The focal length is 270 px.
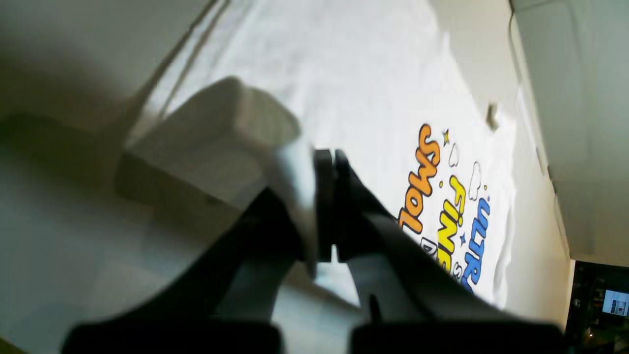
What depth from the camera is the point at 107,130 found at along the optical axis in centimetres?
14.3

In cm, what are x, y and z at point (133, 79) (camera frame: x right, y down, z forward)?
(-10.7, -5.8, 15.3)

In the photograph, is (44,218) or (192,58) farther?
(192,58)

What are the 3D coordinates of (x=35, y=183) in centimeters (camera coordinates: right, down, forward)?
(-13.5, 0.2, 12.4)

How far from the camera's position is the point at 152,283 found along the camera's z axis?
0.495ft

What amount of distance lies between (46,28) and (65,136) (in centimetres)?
5.6

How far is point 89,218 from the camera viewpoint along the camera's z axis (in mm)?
136

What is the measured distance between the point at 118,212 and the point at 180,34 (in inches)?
4.52

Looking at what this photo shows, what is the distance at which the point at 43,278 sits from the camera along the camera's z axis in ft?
0.41

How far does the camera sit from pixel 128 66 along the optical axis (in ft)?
0.50

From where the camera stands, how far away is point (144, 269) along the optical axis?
14.9cm

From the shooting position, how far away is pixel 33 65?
127mm

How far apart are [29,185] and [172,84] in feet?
0.28

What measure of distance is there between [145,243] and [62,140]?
6.5 centimetres

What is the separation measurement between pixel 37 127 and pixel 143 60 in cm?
6.3

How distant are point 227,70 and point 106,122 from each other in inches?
3.18

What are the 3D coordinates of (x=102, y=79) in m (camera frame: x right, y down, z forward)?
(-0.118, -0.054, 0.143)

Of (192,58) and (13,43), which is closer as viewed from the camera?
(13,43)

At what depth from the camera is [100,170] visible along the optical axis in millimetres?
140

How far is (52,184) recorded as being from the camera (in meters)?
0.13
